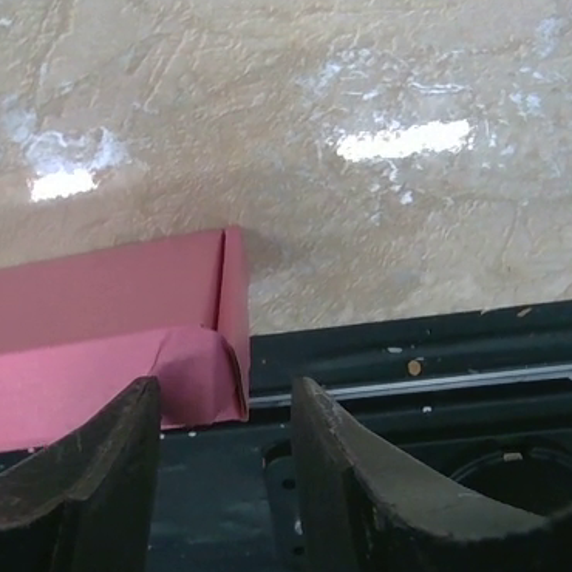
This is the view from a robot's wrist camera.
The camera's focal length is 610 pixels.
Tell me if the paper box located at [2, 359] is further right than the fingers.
No.
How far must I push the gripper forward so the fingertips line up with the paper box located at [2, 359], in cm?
0.9 cm or so.
